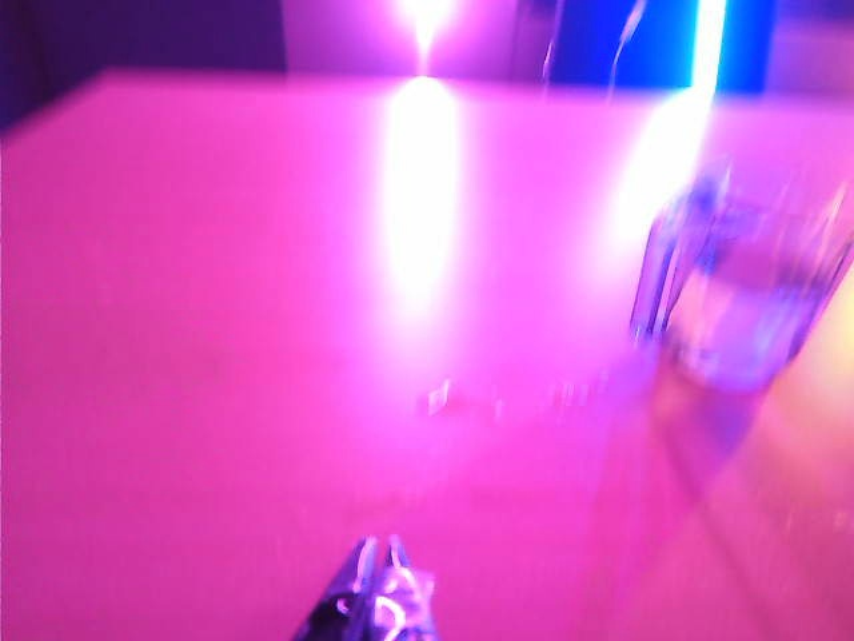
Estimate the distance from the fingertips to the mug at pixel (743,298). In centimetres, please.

25.7

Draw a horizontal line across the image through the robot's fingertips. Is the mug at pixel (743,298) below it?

no

